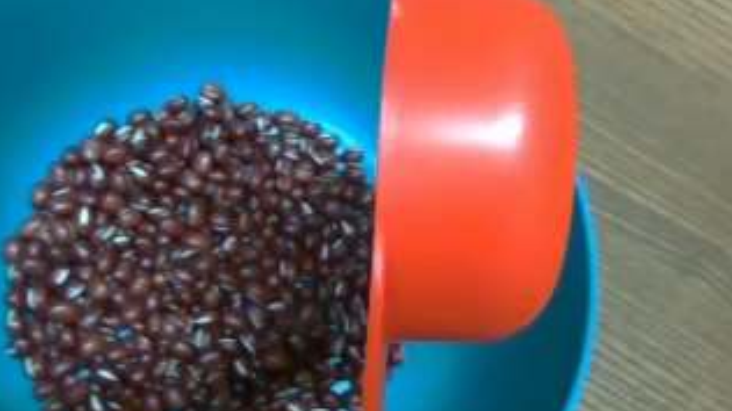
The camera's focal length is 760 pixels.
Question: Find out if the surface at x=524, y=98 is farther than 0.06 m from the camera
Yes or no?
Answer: yes

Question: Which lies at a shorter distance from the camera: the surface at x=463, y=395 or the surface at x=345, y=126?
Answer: surface at x=463, y=395

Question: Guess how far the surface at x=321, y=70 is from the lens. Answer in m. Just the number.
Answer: 0.235

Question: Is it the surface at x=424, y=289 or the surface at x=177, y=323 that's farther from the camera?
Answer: surface at x=177, y=323

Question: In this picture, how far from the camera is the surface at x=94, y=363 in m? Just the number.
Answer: 0.200

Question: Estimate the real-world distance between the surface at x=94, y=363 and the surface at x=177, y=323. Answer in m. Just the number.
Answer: 0.023

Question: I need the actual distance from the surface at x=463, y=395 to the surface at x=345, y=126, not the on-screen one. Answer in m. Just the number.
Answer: 0.091

